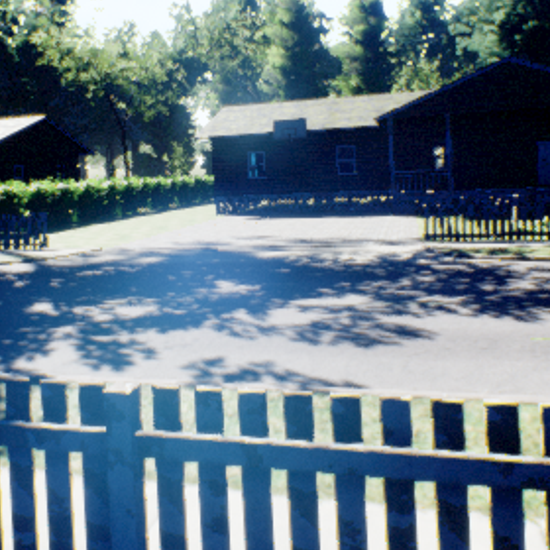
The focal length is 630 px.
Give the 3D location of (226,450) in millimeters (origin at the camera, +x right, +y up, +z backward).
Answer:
(-214, -713, -2773)

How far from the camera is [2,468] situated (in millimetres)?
4860

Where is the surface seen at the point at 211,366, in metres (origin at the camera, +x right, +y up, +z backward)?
(-0.78, -1.02, -7.59)

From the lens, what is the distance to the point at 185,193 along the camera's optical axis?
50.5 metres

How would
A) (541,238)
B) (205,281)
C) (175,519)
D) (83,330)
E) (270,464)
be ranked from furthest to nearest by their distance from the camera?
(541,238) → (205,281) → (83,330) → (175,519) → (270,464)

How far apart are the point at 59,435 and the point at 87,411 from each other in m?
0.16

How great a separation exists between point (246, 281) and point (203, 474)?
10.3m

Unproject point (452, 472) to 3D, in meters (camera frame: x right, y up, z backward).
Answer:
(0.66, -0.72, -2.59)

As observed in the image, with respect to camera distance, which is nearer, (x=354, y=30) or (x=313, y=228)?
(x=313, y=228)

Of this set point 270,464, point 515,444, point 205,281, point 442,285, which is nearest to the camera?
point 515,444

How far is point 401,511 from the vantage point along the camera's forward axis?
2.71m

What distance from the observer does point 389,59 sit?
71042mm

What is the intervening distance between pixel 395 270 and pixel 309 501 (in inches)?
447

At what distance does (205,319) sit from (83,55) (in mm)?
71030

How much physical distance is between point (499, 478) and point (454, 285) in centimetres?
962

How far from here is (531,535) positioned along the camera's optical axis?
395cm

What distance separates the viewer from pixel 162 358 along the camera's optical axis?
26.1 feet

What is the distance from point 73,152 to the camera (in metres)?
43.5

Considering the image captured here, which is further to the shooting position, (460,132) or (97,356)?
(460,132)

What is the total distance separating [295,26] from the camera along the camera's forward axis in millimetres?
64963

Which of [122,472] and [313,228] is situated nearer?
[122,472]

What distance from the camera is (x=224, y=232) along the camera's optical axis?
24585mm

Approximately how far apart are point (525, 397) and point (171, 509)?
13.4 feet
